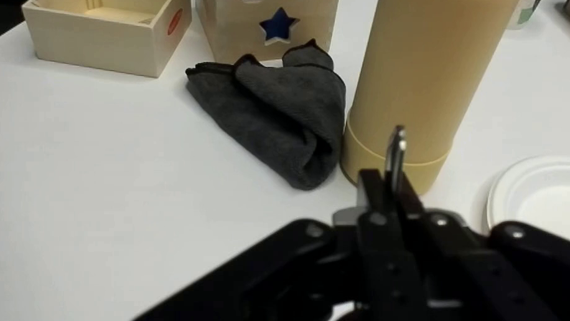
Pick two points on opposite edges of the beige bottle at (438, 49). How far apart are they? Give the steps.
Real span ≈ 8.4 cm
Edges: (371, 33), (488, 62)
Apparent span = √((488 − 371)² + (62 − 33)²) = 121 px
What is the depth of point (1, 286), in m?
0.306
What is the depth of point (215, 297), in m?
0.095
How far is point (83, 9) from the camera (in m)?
0.555
